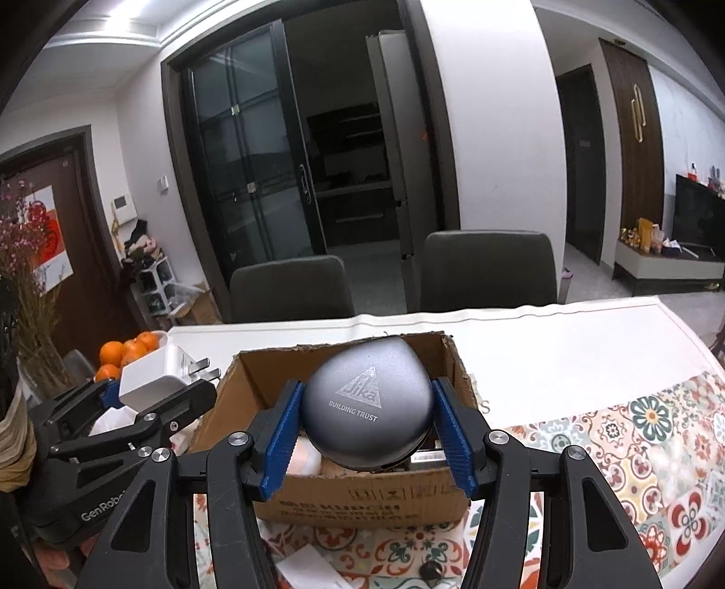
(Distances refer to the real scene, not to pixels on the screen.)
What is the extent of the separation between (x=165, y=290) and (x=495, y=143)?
6.996 ft

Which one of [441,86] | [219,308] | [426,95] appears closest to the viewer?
[441,86]

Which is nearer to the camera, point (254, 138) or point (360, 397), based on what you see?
point (360, 397)

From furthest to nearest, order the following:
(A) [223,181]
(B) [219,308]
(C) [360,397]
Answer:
(B) [219,308]
(A) [223,181]
(C) [360,397]

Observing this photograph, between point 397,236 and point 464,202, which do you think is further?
point 397,236

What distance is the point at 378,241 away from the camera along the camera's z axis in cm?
332.4

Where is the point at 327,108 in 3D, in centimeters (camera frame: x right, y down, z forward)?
(-45.4, -234.2, 257.6)

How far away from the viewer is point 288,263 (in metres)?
0.69

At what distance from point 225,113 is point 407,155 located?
1092mm

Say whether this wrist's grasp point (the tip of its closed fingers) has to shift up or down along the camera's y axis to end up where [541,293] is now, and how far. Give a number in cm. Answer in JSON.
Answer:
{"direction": "up", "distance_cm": 8.7}

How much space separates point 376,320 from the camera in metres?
0.59

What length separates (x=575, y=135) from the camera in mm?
1965

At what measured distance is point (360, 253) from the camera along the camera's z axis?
10.259 ft

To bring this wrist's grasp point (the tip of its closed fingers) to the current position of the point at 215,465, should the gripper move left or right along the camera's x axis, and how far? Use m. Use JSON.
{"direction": "left", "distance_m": 0.043}

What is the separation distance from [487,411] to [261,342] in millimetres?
480

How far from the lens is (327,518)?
0.21m

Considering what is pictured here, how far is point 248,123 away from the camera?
1.19 meters

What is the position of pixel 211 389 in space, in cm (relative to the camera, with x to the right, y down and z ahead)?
(-8.9, 4.4, 13.7)

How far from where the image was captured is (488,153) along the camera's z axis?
1.04 m

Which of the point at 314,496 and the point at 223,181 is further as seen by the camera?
the point at 223,181

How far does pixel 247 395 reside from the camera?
29.2cm

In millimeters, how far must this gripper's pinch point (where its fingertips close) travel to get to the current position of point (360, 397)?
31

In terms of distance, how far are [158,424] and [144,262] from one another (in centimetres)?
191.5

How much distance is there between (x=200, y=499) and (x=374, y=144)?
10.999ft

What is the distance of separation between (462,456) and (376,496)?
0.409 feet

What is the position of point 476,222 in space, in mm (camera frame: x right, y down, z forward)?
(529, -431, 1227)

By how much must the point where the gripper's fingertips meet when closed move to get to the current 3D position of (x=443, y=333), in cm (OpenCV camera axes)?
(7.4, -1.5, 13.6)
